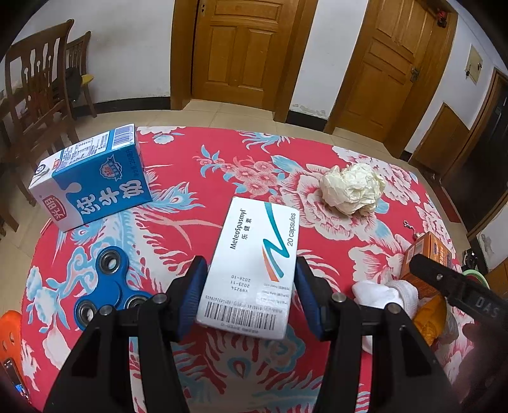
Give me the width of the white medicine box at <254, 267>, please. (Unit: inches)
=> 1.9in
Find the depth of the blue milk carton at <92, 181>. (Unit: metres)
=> 0.114m
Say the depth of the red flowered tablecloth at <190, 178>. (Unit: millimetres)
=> 189mm
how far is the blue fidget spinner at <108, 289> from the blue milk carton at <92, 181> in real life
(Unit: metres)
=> 0.082m
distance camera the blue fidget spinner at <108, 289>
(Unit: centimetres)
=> 9.9cm
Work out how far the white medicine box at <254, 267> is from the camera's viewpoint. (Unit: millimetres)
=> 109mm
